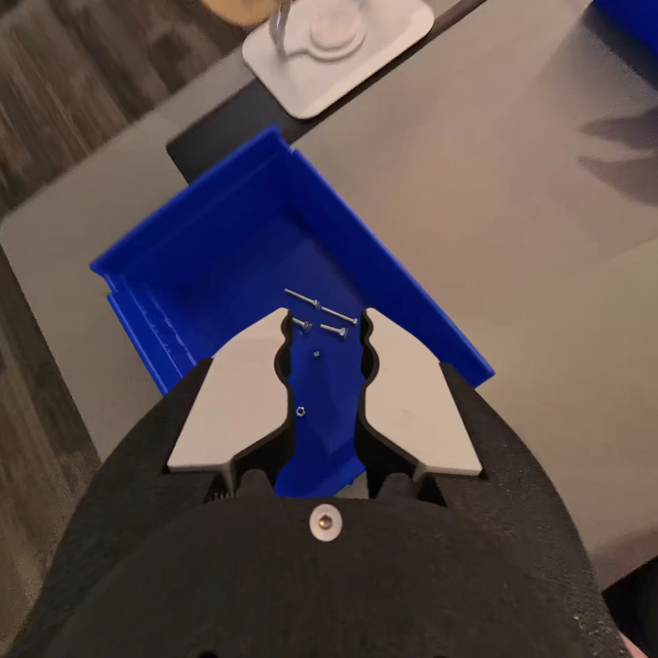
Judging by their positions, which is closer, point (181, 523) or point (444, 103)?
point (181, 523)

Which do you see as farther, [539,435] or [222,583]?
[539,435]

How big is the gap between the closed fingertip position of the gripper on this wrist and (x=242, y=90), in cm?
41.8

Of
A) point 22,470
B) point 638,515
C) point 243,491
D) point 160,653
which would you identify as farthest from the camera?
point 22,470

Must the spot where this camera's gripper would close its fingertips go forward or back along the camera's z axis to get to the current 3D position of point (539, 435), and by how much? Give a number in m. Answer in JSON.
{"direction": "forward", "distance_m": 0.133}

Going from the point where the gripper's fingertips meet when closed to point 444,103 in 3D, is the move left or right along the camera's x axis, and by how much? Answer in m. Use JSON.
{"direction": "right", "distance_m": 0.144}

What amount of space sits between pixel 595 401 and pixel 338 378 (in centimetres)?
25.9

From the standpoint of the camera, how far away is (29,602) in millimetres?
1055

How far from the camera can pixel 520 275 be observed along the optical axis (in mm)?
302

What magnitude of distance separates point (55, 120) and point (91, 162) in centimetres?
165.3

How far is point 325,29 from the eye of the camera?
365 mm

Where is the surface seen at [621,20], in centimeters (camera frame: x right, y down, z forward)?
(34.3, -36.1, 32.3)

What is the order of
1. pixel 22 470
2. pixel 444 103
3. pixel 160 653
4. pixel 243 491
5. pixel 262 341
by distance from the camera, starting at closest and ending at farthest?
1. pixel 160 653
2. pixel 243 491
3. pixel 262 341
4. pixel 444 103
5. pixel 22 470

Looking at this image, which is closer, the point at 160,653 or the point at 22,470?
the point at 160,653

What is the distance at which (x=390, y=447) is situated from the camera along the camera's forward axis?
6.7cm

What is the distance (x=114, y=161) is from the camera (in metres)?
0.391

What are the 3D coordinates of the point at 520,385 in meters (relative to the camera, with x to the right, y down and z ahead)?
(0.198, 0.058, 0.286)

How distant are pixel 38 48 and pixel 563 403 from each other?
105.94 inches

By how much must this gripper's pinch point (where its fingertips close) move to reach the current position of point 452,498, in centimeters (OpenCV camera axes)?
(2.6, 4.3, -8.7)

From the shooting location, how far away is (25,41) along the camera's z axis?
1512mm

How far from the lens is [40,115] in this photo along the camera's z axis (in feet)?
4.632

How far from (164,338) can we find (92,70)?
2.047m

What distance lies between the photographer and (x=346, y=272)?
322mm

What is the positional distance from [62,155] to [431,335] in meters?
1.976

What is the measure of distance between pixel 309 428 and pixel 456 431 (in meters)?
0.253

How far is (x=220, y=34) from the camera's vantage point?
4.363 ft

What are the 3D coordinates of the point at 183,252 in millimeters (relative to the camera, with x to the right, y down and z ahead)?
(-156, -82, 295)
